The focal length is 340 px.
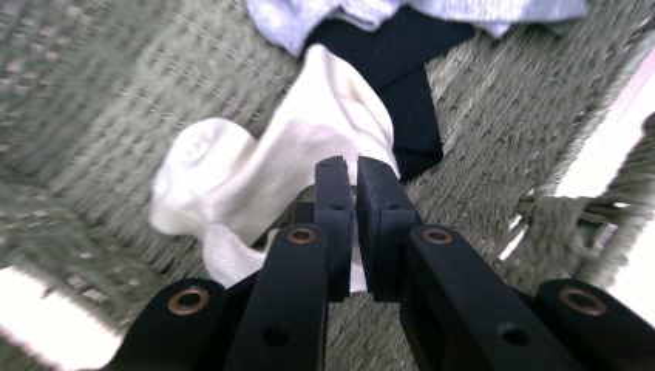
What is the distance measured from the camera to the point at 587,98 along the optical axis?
0.149m

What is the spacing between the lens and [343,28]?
0.184 metres

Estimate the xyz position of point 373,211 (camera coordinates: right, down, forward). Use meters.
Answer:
(0.012, 0.007, 0.088)

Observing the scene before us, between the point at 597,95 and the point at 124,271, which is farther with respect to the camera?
the point at 124,271

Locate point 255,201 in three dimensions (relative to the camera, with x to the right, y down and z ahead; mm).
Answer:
(-36, 8, 168)

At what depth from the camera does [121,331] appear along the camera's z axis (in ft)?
0.456

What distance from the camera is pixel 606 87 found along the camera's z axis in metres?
0.139

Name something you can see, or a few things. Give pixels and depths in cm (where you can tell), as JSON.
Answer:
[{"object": "cream sock", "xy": [255, 175], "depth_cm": 15.7}, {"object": "grey sock", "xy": [386, 13]}, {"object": "black cloth", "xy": [400, 93], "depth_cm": 18.9}]

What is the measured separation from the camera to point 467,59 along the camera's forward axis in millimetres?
203

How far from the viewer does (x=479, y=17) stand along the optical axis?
0.184 m

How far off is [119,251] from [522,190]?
214 mm

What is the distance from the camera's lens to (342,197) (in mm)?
93

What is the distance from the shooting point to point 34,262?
13.9cm

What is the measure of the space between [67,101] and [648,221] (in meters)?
0.275

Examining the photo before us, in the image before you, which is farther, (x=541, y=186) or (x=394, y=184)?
(x=541, y=186)

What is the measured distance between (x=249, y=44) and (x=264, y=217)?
0.351 feet

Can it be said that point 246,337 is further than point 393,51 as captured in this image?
No

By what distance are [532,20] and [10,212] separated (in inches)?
11.20
